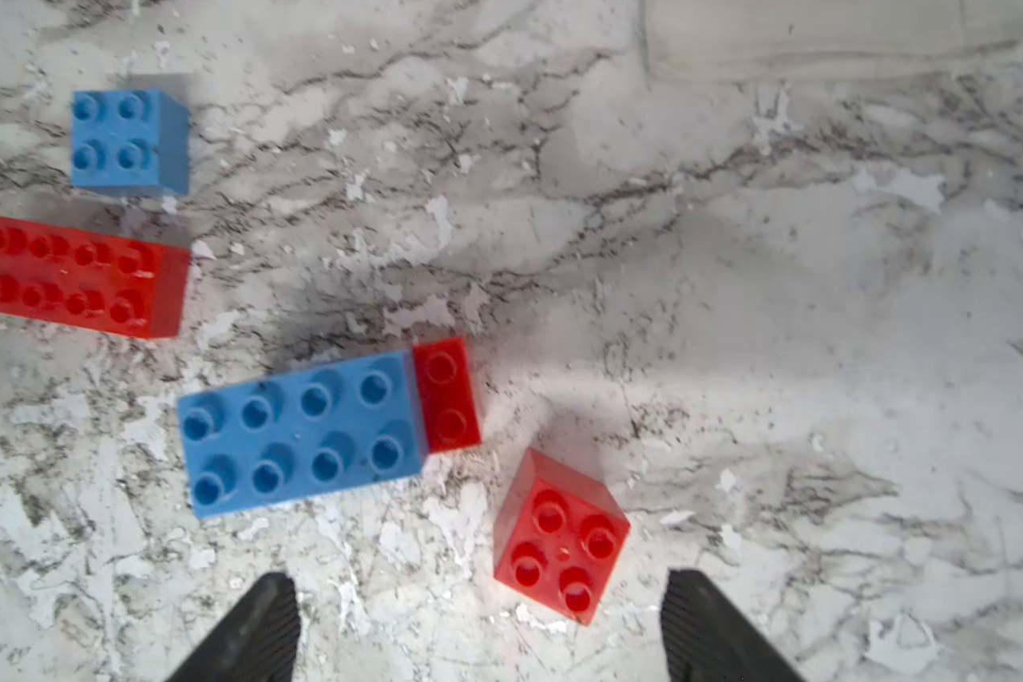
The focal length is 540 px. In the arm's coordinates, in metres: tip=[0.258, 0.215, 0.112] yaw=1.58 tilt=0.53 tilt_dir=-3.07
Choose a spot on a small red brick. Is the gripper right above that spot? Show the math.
Small red brick: pixel (557, 534)
Where the gripper would land: (480, 467)
Offset right in the image: about 0.024 m
Offset up in the image: about -0.009 m
Image right, in the arm's axes = (cos(yaw), sin(yaw)) = (cos(1.58), sin(1.58)) = (-0.009, 1.000)
Image up, in the arm's axes = (-sin(yaw), cos(yaw)) = (-1.000, -0.009)
Move = offset right * image right + offset up * image up = 0.024 * (-0.009, 1.000) + (-0.009) * (-1.000, -0.009) = (0.009, 0.024) m
Target = tip + move = (0.258, 0.215) + (0.009, 0.024) = (0.267, 0.239) m
Length of the move = sqrt(0.009^2 + 0.024^2) = 0.026 m
Lined up (within 0.02 m)? 0.026 >= 0.02, so no
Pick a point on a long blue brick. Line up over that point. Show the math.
Long blue brick: pixel (302, 432)
Where the gripper would land: (480, 467)
Offset right in the image: about -0.047 m
Offset up in the image: about 0.020 m
Image right, in the arm's axes = (cos(yaw), sin(yaw)) = (cos(1.58), sin(1.58)) = (-0.009, 1.000)
Image up, in the arm's axes = (-sin(yaw), cos(yaw)) = (-1.000, -0.009)
Move = offset right * image right + offset up * image up = -0.047 * (-0.009, 1.000) + 0.020 * (-1.000, -0.009) = (-0.020, -0.047) m
Target = tip + move = (0.258, 0.215) + (-0.020, -0.047) = (0.238, 0.168) m
Length of the move = sqrt((-0.020)^2 + (-0.047)^2) = 0.051 m
Lined up before the move (within 0.02 m)? 0.051 >= 0.02, so no
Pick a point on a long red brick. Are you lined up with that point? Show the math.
Long red brick: pixel (77, 279)
Where the gripper would land: (480, 467)
Offset right in the image: about -0.142 m
Offset up in the image: about 0.062 m
Image right, in the arm's axes = (cos(yaw), sin(yaw)) = (cos(1.58), sin(1.58)) = (-0.009, 1.000)
Image up, in the arm's axes = (-sin(yaw), cos(yaw)) = (-1.000, -0.009)
Move = offset right * image right + offset up * image up = -0.142 * (-0.009, 1.000) + 0.062 * (-1.000, -0.009) = (-0.061, -0.143) m
Target = tip + move = (0.258, 0.215) + (-0.061, -0.143) = (0.197, 0.072) m
Length of the move = sqrt((-0.061)^2 + (-0.143)^2) = 0.155 m
Lined up (within 0.02 m)? 0.155 >= 0.02, so no
